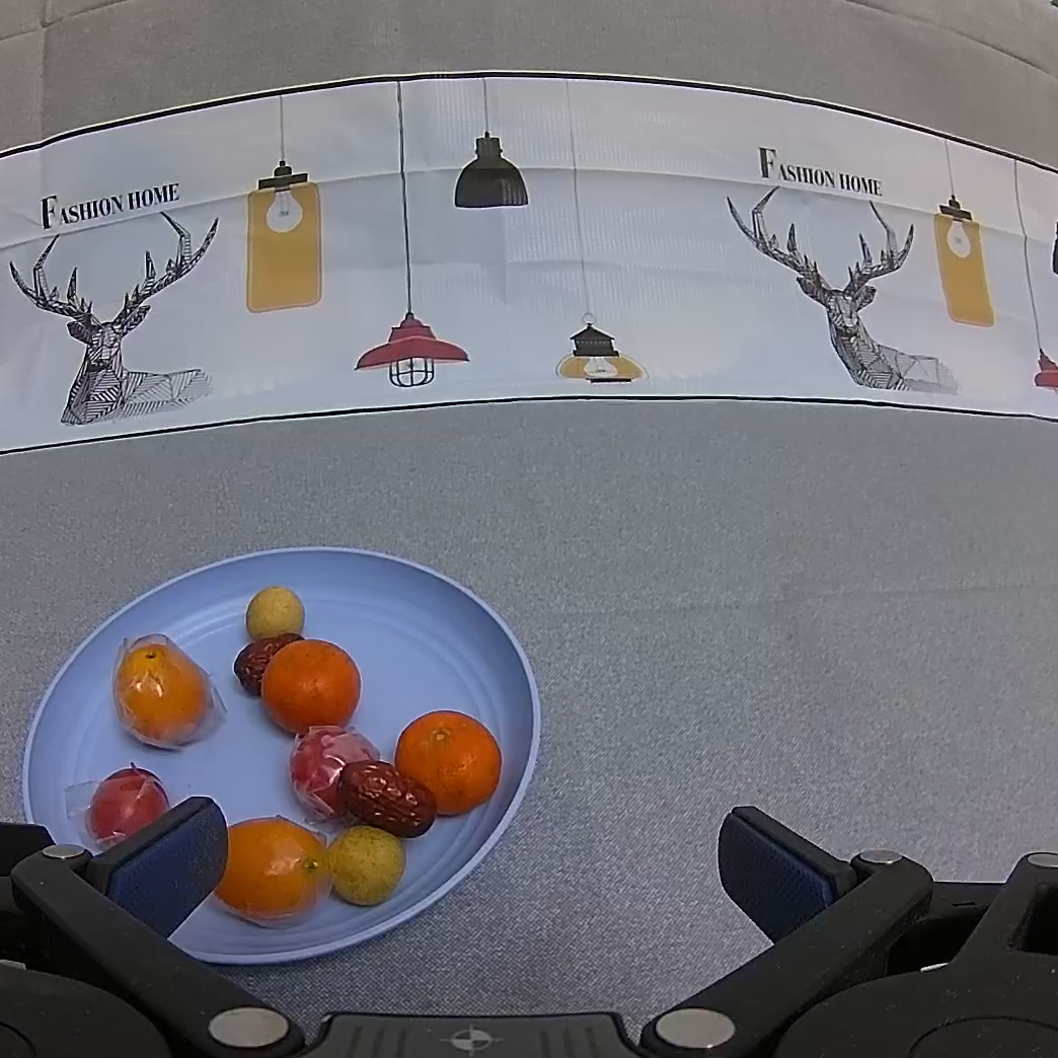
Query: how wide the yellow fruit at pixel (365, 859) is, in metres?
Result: 0.024 m
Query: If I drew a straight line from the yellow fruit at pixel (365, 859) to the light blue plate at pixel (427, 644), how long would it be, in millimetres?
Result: 117 mm
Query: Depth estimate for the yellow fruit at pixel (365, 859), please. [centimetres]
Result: 22.9 cm
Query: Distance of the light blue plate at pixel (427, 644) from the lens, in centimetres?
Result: 32.5 cm
